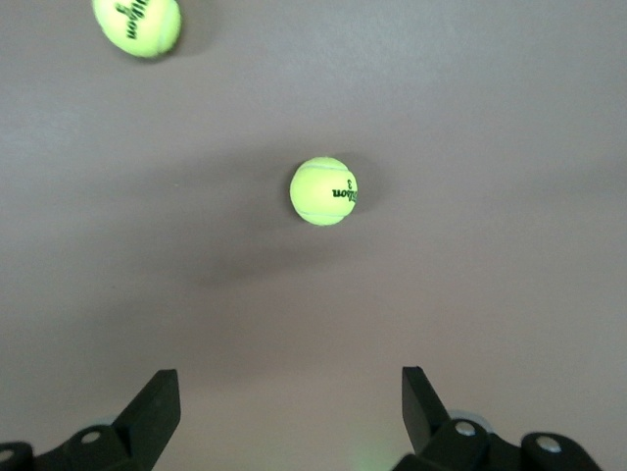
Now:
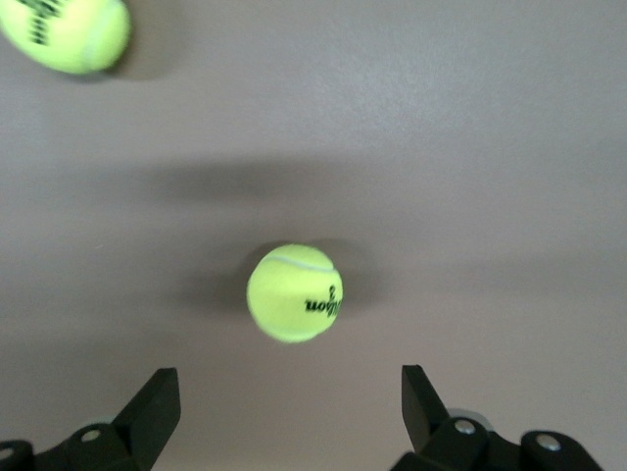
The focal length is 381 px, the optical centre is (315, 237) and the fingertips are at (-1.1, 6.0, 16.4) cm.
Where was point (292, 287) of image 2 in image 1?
[321, 182]
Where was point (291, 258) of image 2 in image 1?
[318, 164]
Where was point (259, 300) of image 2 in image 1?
[299, 194]
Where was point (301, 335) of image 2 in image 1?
[331, 218]
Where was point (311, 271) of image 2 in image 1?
[332, 170]
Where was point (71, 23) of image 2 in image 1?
[150, 20]
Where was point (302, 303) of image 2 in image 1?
[330, 191]
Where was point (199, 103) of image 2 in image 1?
[235, 65]
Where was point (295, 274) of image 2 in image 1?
[322, 173]
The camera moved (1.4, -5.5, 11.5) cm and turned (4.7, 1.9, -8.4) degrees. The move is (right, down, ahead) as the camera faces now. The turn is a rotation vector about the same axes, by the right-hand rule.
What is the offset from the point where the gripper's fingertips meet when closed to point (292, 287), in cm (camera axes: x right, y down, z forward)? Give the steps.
Same point in image 1: (321, 182)
Lens distortion: small
Without the rotation = (321, 182) rotated by (-4.7, -1.9, 8.4) degrees = (314, 214)
Parallax in y = 214 - 287 = -73 px
Pixels from centre = 214 - 237 = -23 px
Depth = (focal length × move down - pixels from centre × move ahead) / parallax = (381 × (-5.5) - (-23) × 11.5) / (-73) = (-2095.5 - (-264.5)) / (-73) = -1831 / (-73) = 25.1 cm
Right of the camera = (x - centre x) × depth / focal length = (292 - 315) × 25.1 / 381 = -1.5 cm
Down from the camera = (y - centre y) × depth / focal length = (287 - 237) × 25.1 / 381 = 3.3 cm
From the fingertips = (right, down, depth) - fingertips = (-1.5, 3.3, 25.1) - (-1.1, 6.0, 16.4) = (-0.4, -2.7, 8.7) cm
If I closed now, would that point be between the fingertips? no
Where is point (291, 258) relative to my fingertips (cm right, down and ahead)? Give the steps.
Same point in image 1: (318, 164)
Lens distortion: small
Without the rotation = (318, 164) rotated by (-4.7, -1.9, 8.4) degrees = (314, 196)
Parallax in y = 196 - 258 = -62 px
Pixels from centre = 196 - 237 = -41 px
Depth = (focal length × move down - pixels from centre × move ahead) / parallax = (381 × (-5.5) - (-41) × 11.5) / (-62) = (-2095.5 - (-471.5)) / (-62) = -1624 / (-62) = 26.2 cm
Right of the camera = (x - centre x) × depth / focal length = (291 - 315) × 26.2 / 381 = -1.7 cm
Down from the camera = (y - centre y) × depth / focal length = (258 - 237) × 26.2 / 381 = 1.4 cm
From the fingertips = (right, down, depth) - fingertips = (-1.7, 1.4, 26.2) - (-1.1, 6.0, 16.4) = (-0.6, -4.6, 9.8) cm
If I closed now, would that point be between the fingertips? no
